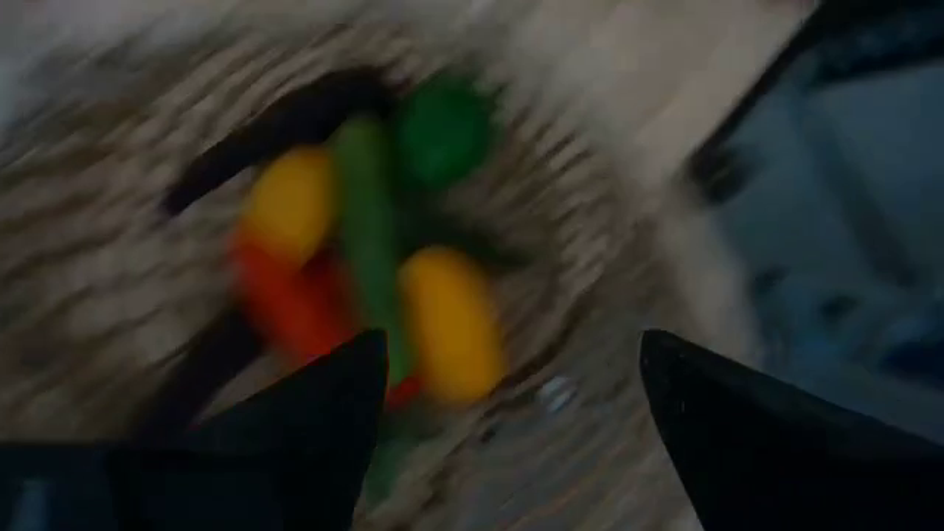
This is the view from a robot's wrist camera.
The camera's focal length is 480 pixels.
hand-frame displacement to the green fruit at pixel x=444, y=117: 3.0 centimeters to the left, then 4.3 centimeters up, then 21.4 centimeters forward
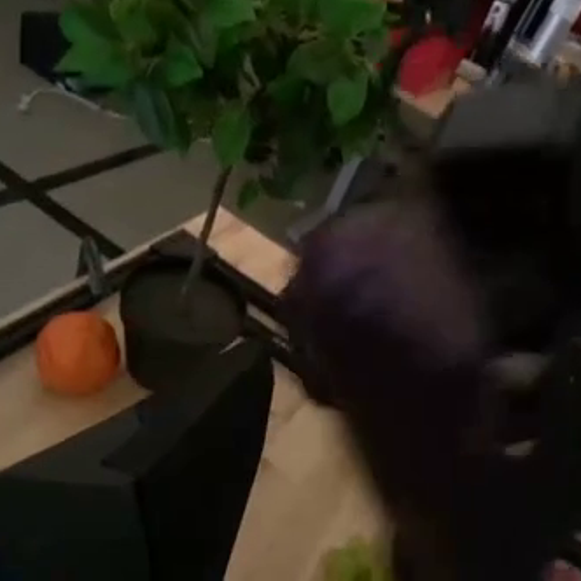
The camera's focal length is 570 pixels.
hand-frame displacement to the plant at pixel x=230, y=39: 9.9 centimeters to the left, then 7.1 centimeters up, then 27.1 centimeters forward
